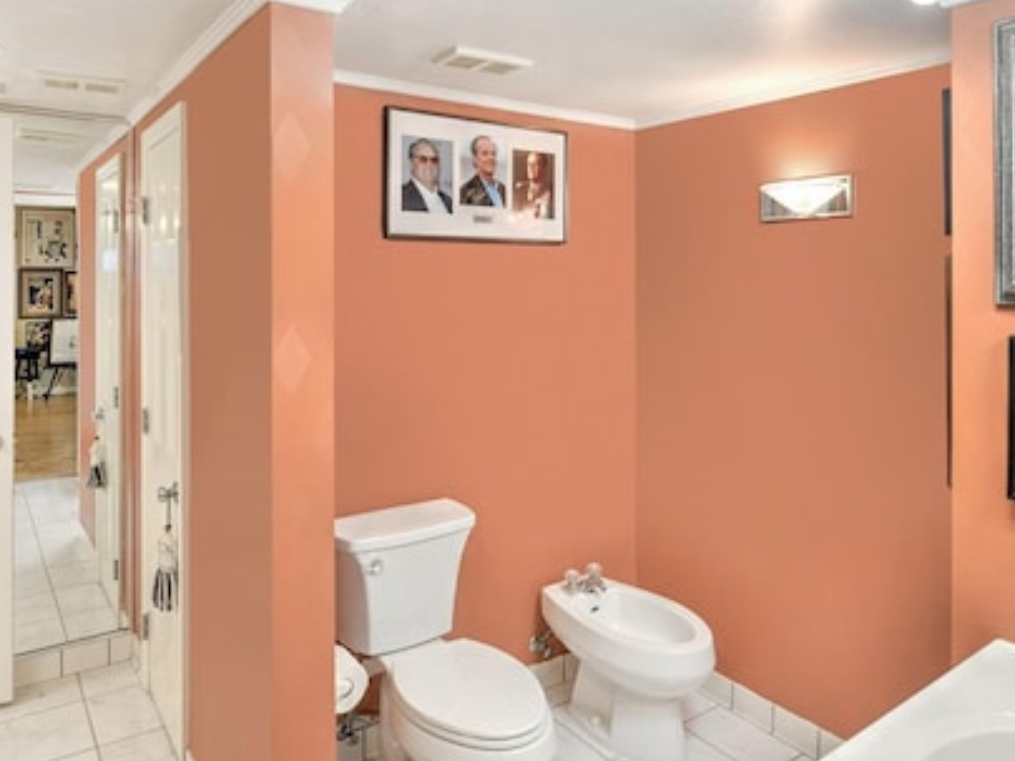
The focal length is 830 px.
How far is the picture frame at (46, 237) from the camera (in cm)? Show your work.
Opposite edges: (46, 207), (46, 268)
Physical span ≈ 22.3 cm
Apparent span = 268 − 207 = 61 px
Distance from the camera = focal length × physical span ÷ apparent span = 830 × 22.3 ÷ 61 = 303.4 cm
